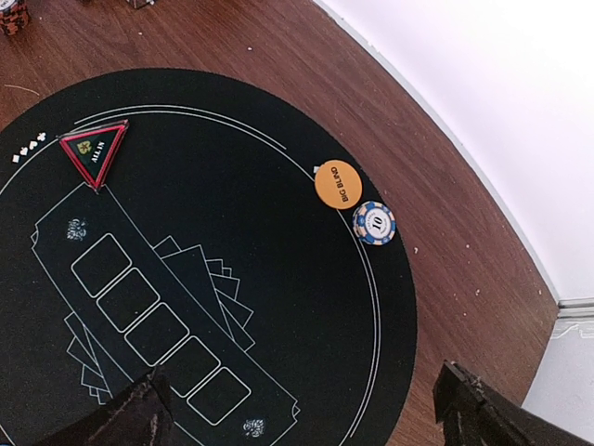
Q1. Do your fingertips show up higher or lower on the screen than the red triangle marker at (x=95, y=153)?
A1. lower

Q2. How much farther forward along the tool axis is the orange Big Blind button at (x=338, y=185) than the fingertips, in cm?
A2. 22.2 centimeters

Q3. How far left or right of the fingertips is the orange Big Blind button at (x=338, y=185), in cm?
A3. right: 3.2 centimeters

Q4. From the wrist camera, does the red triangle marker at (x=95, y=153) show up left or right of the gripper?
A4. left

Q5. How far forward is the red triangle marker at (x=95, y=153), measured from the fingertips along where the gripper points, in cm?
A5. 16.5 centimeters

